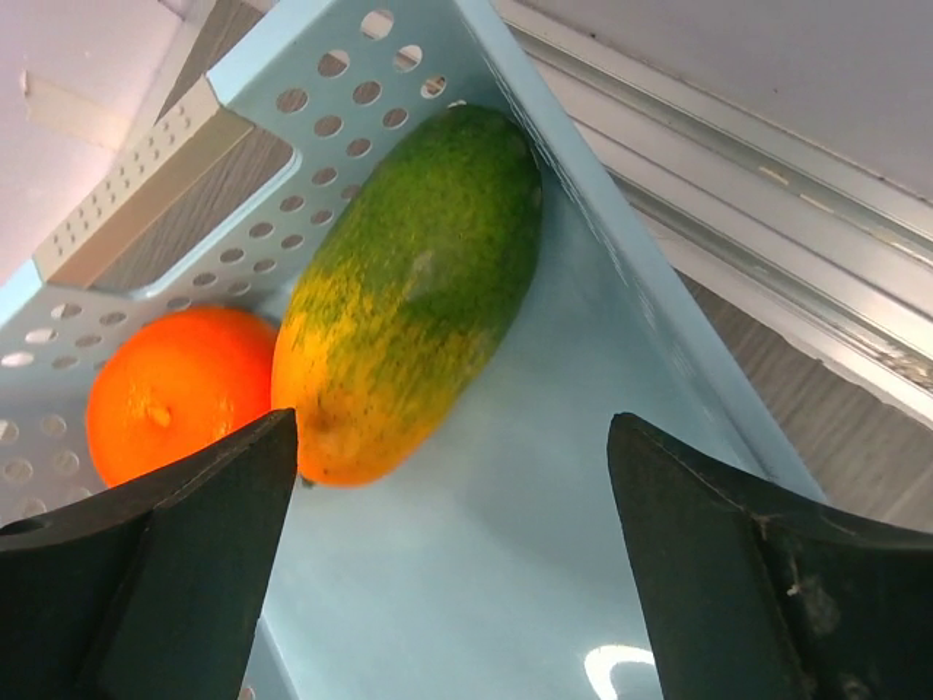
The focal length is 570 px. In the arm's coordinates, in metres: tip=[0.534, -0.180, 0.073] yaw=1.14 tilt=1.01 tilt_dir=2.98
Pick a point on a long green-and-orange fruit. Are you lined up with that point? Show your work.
Long green-and-orange fruit: at (406, 299)
Where the gripper would land if it went straight down: (509, 420)
Error right in the picture: about -0.008 m
Error up in the picture: about 0.032 m
Picture right, in the arm's axes = (cos(yaw), sin(yaw)) = (cos(1.14), sin(1.14)) = (0.418, 0.909)
Picture up, in the arm's axes = (-sin(yaw), cos(yaw)) = (-0.909, 0.418)
Move = error right * picture right + error up * picture up = -0.008 * (0.418, 0.909) + 0.032 * (-0.909, 0.418) = (-0.032, 0.006) m
New position = tip + move = (0.534, -0.180) + (-0.032, 0.006) = (0.502, -0.174) m
Distance to move = sqrt((-0.032)^2 + 0.006^2) = 0.033 m
Lined up (within 0.02 m)? 0.033 >= 0.02, so no
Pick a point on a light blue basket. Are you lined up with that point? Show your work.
Light blue basket: at (468, 576)
Where the gripper would land if it went straight down: (509, 420)
Error right in the picture: about -0.016 m
Error up in the picture: about -0.055 m
Picture right, in the arm's axes = (cos(yaw), sin(yaw)) = (cos(1.14), sin(1.14)) = (0.418, 0.909)
Picture up, in the arm's axes = (-sin(yaw), cos(yaw)) = (-0.909, 0.418)
Move = error right * picture right + error up * picture up = -0.016 * (0.418, 0.909) + (-0.055) * (-0.909, 0.418) = (0.043, -0.038) m
New position = tip + move = (0.534, -0.180) + (0.043, -0.038) = (0.577, -0.218) m
Distance to move = sqrt(0.043^2 + (-0.038)^2) = 0.057 m
Lined up (within 0.02 m)? 0.057 >= 0.02, so no
